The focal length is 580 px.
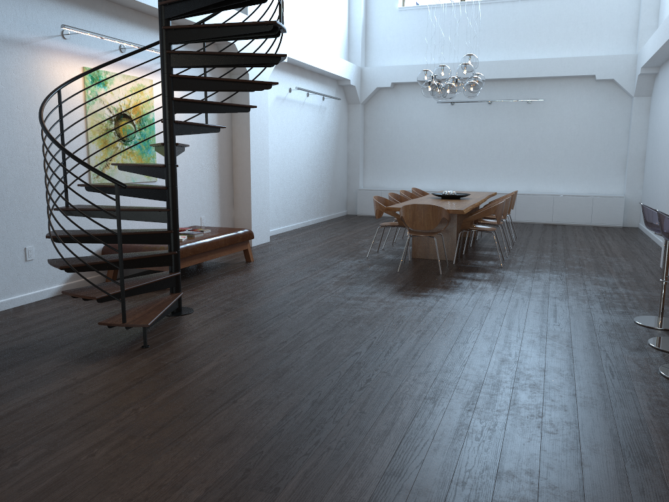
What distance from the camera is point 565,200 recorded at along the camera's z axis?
38.9 feet

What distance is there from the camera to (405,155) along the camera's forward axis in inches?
526

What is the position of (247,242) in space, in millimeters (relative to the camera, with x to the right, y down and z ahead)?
(-1137, -106, 7555)

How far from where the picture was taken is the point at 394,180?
44.4 ft

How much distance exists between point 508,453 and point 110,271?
4905mm

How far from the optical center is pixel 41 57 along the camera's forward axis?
5415mm

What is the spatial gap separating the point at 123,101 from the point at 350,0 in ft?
26.5

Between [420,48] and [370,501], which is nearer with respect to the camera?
[370,501]

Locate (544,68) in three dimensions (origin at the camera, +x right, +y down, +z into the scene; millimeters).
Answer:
(4267, -3697, 11771)

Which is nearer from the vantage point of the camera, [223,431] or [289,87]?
[223,431]

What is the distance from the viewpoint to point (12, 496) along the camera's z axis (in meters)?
2.38

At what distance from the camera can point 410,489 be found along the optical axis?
2.45 m

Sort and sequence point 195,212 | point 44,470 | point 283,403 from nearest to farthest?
point 44,470, point 283,403, point 195,212

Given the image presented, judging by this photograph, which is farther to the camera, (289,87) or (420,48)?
(420,48)

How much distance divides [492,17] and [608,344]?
32.1ft

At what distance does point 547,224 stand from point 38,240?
9.70 meters

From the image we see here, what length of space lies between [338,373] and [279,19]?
2.85m

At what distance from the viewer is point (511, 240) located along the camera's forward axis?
380 inches

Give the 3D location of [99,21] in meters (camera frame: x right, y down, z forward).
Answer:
(-2.46, -2.40, 6.06)

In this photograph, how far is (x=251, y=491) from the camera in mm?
2426

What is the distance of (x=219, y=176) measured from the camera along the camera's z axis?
8.42 metres

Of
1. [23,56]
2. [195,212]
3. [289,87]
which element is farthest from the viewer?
[289,87]

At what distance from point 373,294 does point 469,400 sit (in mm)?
2593
